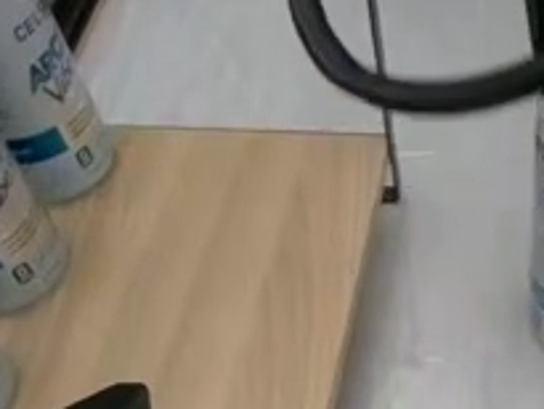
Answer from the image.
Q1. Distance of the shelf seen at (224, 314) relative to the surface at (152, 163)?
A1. 11.2 cm

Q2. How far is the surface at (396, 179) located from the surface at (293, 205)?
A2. 8.5 cm

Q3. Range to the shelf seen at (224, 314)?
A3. 39.5 cm

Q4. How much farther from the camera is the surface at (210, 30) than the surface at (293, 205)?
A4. 19.3 cm

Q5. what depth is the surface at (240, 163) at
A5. 45.8 cm

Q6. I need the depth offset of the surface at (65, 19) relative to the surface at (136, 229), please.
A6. 21.1 cm

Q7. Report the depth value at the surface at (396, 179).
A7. 49.0 cm

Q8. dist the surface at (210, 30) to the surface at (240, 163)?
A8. 19.7 cm

